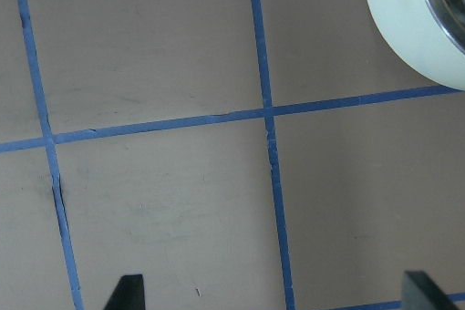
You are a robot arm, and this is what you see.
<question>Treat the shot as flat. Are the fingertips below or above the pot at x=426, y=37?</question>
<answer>below</answer>
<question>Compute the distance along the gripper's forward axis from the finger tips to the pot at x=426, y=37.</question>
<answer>approximately 189 millimeters</answer>
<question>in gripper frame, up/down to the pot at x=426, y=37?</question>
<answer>up 113 millimeters</answer>
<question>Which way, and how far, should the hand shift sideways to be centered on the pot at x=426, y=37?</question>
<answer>right 139 millimeters</answer>
